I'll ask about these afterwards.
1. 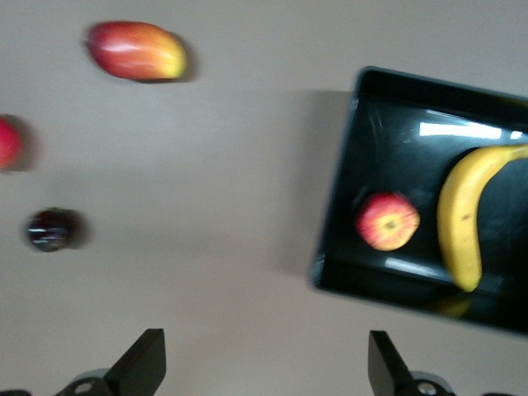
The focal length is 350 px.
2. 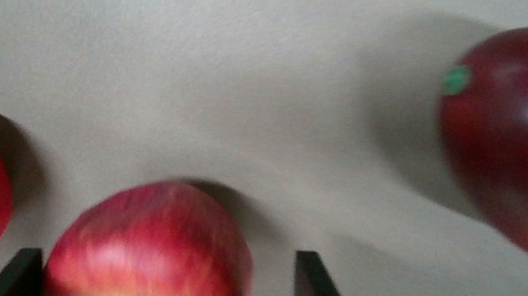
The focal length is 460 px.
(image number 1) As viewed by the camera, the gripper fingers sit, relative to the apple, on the left.
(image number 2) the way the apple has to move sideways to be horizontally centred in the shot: right.
